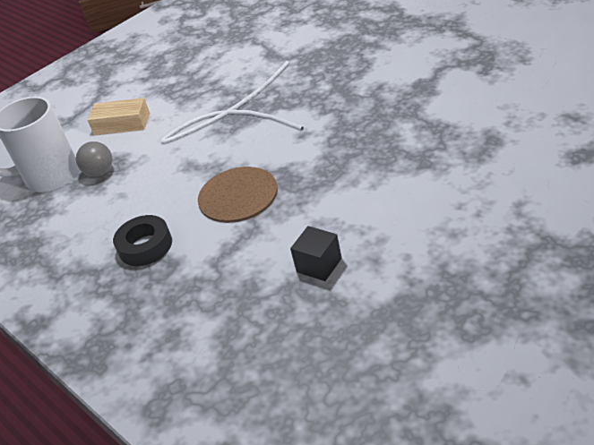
Find the distance between the coaster seen at (237, 194) and the camera. Use a full sentence. -> The estimated depth of the coaster seen at (237, 194) from the camera is 88 cm.
How far away from the viewer does the mug seen at (31, 145) sit? Answer in a sentence. -> The camera's distance to the mug seen at (31, 145) comes out to 91 cm.
Not the pixel distance, the real one: how far is the ball seen at (94, 158) from the coaster seen at (237, 194)? Use a full sentence. -> The straight-line distance between the ball seen at (94, 158) and the coaster seen at (237, 194) is 19 cm.
Depth estimate for the ball seen at (94, 158), please. Use a full sentence. -> In this image, the depth of the ball seen at (94, 158) is roughly 93 cm.
how far away is the point at (266, 180) from the camera in this shot
Use a full sentence. -> The range from the camera to the point at (266, 180) is 89 cm.
Work out how far the point at (148, 112) is from the camera's viewpoint. Use a full sentence. -> The camera is separated from the point at (148, 112) by 104 cm.
How far back from the lens is the point at (569, 187)? Use a full sentence. -> Measured from the camera, the point at (569, 187) is 80 cm away.
If you measured straight from the point at (266, 180) to the point at (148, 112) with a ruler, what would you get? Use a full sentence. -> The direct distance between the point at (266, 180) and the point at (148, 112) works out to 24 cm.
